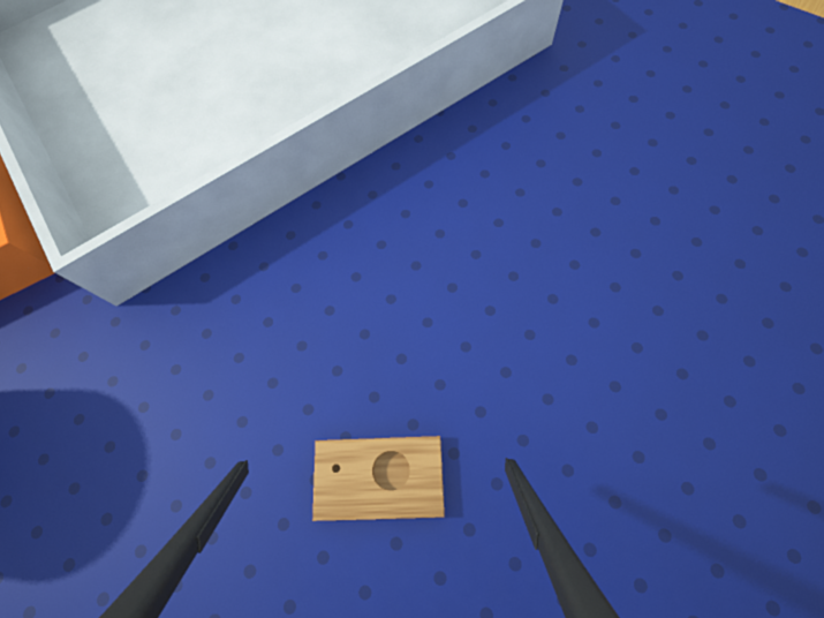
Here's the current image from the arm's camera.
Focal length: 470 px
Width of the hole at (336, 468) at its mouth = 0.2 in
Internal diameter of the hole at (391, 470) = 0.8 in
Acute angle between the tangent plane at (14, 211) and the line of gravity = 0°
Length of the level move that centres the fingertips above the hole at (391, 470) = 0.2 in
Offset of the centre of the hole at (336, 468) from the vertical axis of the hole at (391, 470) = 1.2 in
